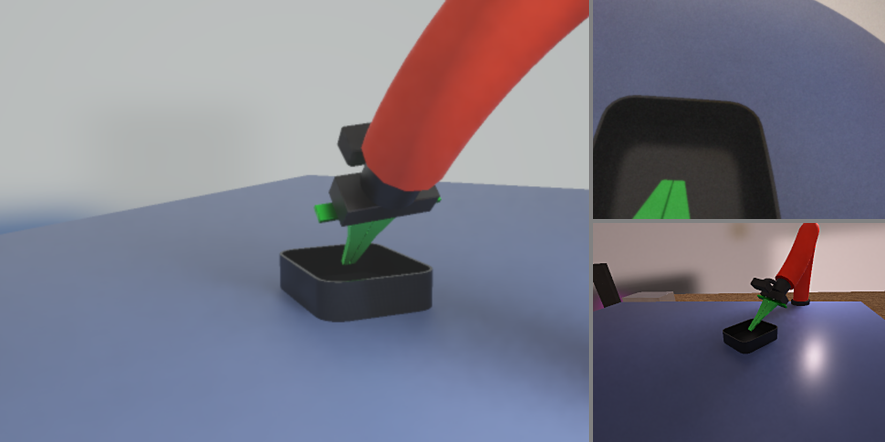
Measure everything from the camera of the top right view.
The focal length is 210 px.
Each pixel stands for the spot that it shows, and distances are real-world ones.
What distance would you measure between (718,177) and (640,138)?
75 mm

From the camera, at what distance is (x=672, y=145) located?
6.61 inches

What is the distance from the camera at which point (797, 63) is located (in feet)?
1.081

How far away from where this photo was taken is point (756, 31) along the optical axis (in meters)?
0.383

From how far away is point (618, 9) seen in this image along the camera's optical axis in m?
0.350

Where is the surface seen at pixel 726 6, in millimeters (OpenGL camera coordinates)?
(-23, 251, -458)

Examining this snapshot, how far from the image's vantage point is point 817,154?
8.12 inches

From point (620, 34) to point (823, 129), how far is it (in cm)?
33.1

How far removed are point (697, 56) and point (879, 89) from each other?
375mm

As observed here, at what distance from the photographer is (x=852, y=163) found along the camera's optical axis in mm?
210

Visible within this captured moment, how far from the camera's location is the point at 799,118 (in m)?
0.237

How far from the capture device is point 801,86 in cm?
28.4

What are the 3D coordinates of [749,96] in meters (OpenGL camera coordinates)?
(0.013, 0.015, -0.242)

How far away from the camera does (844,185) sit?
0.187 m

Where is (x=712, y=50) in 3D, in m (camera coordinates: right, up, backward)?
(-0.038, 0.088, -0.294)
